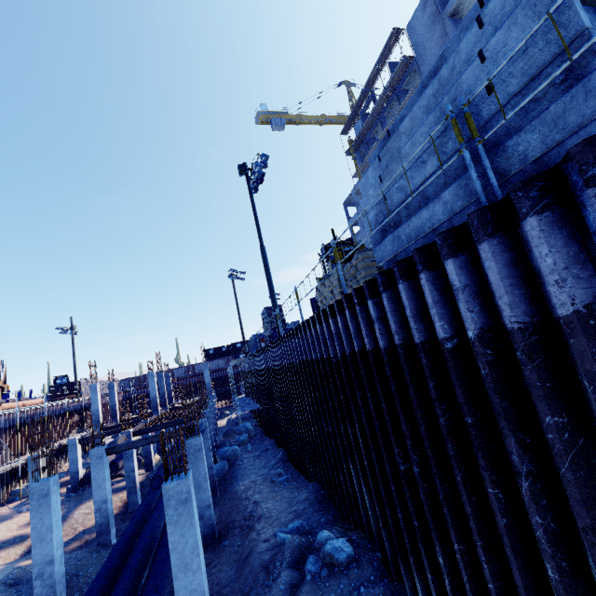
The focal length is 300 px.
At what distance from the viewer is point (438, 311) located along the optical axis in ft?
12.7

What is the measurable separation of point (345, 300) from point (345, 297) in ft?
0.20

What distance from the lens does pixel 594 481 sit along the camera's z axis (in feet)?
8.37

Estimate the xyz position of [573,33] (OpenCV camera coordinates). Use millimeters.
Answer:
(2478, -2377, 2684)

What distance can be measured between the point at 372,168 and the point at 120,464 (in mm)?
27770

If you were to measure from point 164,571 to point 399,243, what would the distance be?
10998mm

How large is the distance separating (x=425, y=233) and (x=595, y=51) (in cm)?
249

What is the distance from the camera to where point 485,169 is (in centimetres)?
336

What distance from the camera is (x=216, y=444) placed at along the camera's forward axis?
82.3 ft

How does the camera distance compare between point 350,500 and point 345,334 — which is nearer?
point 345,334

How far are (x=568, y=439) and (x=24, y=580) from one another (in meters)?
18.7

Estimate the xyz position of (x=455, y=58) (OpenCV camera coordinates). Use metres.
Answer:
(2.03, -3.08, 3.83)

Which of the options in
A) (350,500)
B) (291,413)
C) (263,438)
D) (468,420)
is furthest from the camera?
(263,438)

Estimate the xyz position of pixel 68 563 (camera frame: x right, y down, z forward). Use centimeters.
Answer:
(-968, 1121, 1256)

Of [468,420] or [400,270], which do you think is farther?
[400,270]

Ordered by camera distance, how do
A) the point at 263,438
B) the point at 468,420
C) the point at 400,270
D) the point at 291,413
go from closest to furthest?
the point at 468,420, the point at 400,270, the point at 291,413, the point at 263,438

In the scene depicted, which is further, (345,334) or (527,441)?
(345,334)

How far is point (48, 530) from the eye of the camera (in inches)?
390

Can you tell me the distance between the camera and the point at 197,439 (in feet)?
38.2

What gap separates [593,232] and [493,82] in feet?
7.40

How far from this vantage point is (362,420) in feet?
22.1

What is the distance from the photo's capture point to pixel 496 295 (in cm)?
303

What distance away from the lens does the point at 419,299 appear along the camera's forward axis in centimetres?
432
